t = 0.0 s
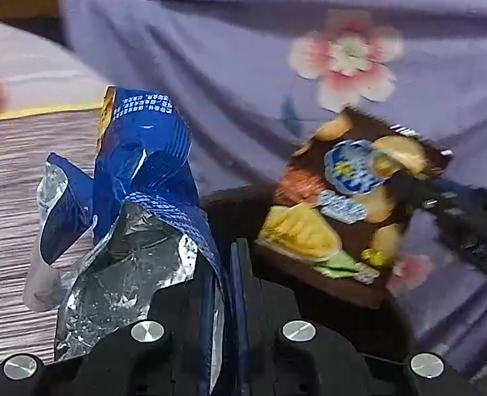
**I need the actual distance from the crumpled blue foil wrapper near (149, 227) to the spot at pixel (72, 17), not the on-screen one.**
56.0 centimetres

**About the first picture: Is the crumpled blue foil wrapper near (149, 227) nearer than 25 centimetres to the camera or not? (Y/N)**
Y

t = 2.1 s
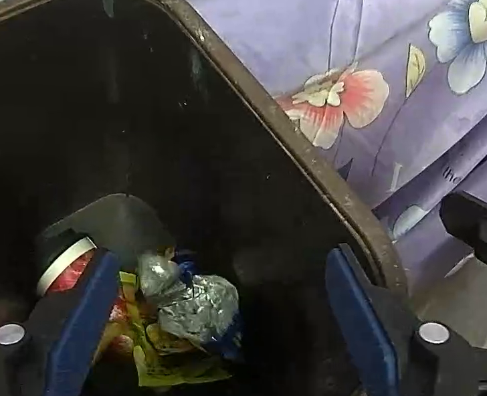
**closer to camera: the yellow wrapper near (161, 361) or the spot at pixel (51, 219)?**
the yellow wrapper near (161, 361)

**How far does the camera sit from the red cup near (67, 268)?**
35.9 centimetres

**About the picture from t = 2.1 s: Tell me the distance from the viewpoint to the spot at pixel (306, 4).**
34.0 centimetres

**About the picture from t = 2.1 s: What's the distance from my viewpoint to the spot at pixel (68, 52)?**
26.0 centimetres

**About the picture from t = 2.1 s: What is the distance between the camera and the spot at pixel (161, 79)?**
27.7 centimetres

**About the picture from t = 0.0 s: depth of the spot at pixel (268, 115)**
59.4 centimetres

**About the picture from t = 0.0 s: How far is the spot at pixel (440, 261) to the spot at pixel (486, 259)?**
53.6 centimetres

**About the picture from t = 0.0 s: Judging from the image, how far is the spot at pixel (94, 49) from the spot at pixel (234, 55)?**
21.8 centimetres

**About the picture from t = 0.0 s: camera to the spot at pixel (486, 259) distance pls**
15.6 centimetres

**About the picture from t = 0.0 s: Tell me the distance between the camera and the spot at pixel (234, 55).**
58.0 centimetres

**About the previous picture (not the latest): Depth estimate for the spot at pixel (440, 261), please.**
63.5 centimetres

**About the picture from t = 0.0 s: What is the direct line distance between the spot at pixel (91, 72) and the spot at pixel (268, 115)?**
29.0 centimetres

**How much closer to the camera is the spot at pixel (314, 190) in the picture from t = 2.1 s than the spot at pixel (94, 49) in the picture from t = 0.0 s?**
37.1 centimetres

